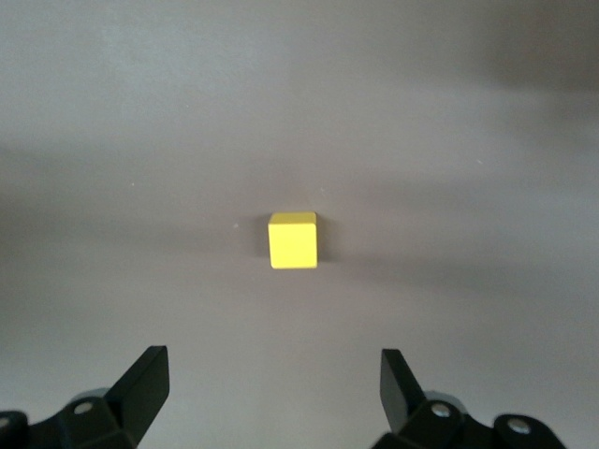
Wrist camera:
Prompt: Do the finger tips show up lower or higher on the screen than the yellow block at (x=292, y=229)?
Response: lower

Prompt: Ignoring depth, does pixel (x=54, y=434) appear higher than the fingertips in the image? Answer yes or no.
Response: no

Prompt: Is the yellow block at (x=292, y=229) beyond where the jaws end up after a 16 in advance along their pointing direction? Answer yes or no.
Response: no

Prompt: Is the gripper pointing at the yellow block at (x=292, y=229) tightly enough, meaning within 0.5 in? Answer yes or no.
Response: no

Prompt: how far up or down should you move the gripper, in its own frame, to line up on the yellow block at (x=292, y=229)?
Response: up 1.2 in

